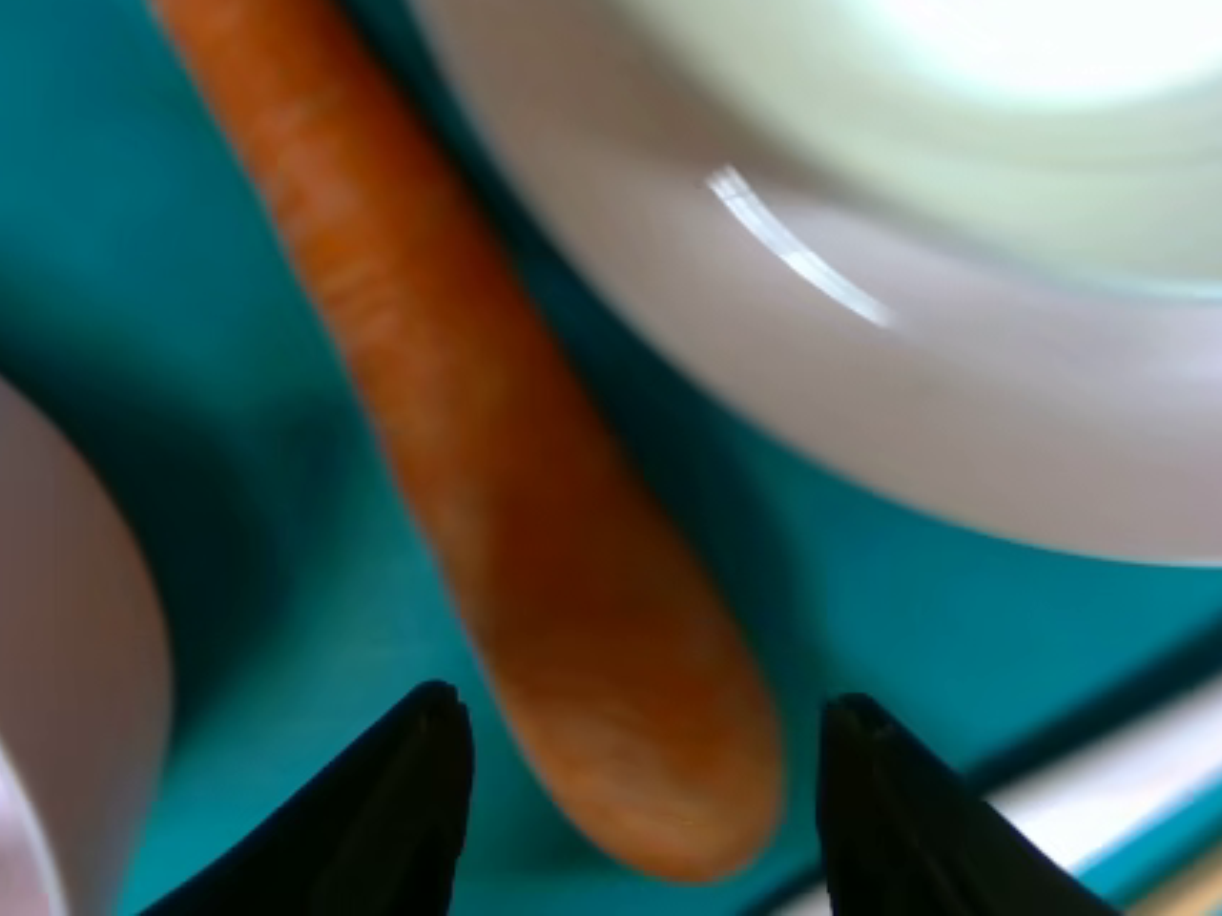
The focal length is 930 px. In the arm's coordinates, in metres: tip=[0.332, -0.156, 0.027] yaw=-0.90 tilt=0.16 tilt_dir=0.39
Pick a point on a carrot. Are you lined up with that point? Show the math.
Carrot: at (633, 699)
Spot straight below the gripper: (635, 697)
Offset right in the image ~ 0.000 m
Offset up in the image ~ 0.000 m
Image right, in the arm's axes = (cos(yaw), sin(yaw)) = (cos(-0.90), sin(-0.90)) = (0.622, -0.783)
Image up, in the arm's axes = (-sin(yaw), cos(yaw)) = (0.783, 0.622)
Move = offset right * image right + offset up * image up = 0.000 * (0.622, -0.783) + 0.000 * (0.783, 0.622) = (0.000, 0.000) m
Goal = tip + move = (0.332, -0.156) + (0.000, 0.000) = (0.332, -0.156) m
Distance to move = sqrt(0.000**2 + 0.000**2) = 0.000 m
Lined up (within 0.02 m)? 0.000 < 0.02, so yes
